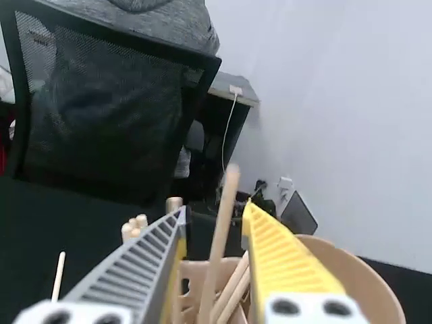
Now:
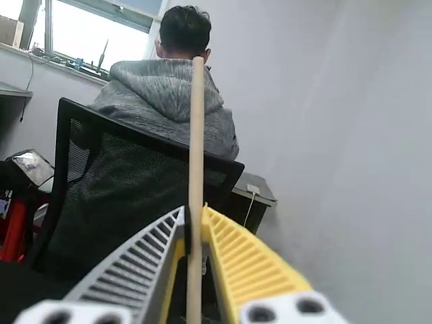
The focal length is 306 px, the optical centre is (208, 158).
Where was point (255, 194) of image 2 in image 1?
[237, 96]
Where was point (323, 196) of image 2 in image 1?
[306, 93]
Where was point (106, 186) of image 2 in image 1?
[72, 90]
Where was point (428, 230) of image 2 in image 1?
[408, 118]
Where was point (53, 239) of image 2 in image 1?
[27, 150]
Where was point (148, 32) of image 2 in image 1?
out of view
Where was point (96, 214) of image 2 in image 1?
[66, 121]
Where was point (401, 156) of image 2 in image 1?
[389, 43]
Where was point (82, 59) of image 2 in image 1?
out of view
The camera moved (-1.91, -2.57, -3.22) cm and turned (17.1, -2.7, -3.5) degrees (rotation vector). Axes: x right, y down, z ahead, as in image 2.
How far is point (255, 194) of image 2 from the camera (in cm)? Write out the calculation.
Same point in image 1: (237, 96)
Lens distortion: small
Without the rotation = (237, 96) rotated by (-17.1, 2.7, 3.5) degrees = (252, 190)
Parallax in y = 190 - 194 = -4 px, too small to triangulate
Estimated depth ≈ 151.8 cm
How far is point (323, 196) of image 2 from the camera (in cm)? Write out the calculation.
Same point in image 1: (306, 93)
Lens distortion: small
Without the rotation = (306, 93) rotated by (-17.1, 2.7, 3.5) degrees = (322, 192)
Parallax in y = 192 - 196 = -4 px, too small to triangulate
Estimated depth ≈ 153.3 cm
